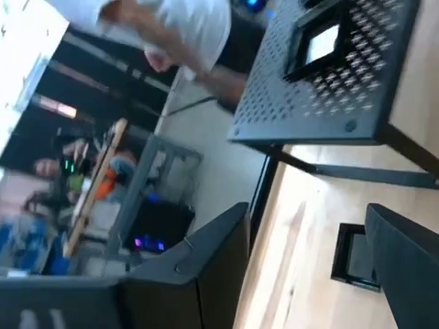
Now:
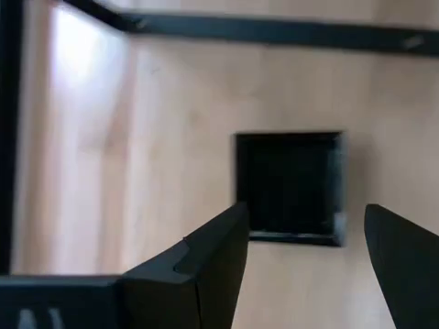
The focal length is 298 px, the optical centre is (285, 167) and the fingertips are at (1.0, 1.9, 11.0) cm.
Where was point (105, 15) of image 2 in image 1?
[304, 165]
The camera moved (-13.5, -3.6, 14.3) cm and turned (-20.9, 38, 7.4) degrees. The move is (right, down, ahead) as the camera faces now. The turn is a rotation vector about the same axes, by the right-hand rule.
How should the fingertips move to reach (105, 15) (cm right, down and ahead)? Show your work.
Same point in image 1: (304, 165)
Lens distortion: small
Without the rotation = (304, 165) rotated by (20.9, -38, -7.4) degrees = (61, 46)
Disparity in x = 61 - 105 = -44 px
Pixels from centre = 61 - 285 = -224 px
Depth = (focal length × move right - pixels from centre × move ahead) / disparity = (298 × (-13.5) - (-224) × 14.3) / (-44) = (-4023 - (-3203.2)) / (-44) = -819.8 / (-44) = 18.6 cm
Right of the camera ≈ -11.4 cm
Down from the camera ≈ -9.7 cm
From the fingertips = (right, down, depth) - fingertips = (-11.4, -9.7, 18.6) - (1.0, 1.9, 11.0) = (-12.4, -11.6, 7.6) cm
Between the fingers? no
